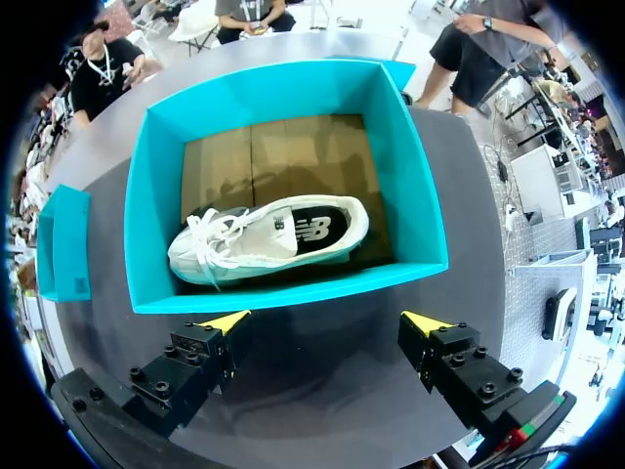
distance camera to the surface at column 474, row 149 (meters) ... 0.378
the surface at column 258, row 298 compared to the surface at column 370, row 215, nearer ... surface at column 258, row 298
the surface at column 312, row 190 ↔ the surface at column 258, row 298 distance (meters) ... 0.200
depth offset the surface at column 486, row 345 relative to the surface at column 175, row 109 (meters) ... 0.130
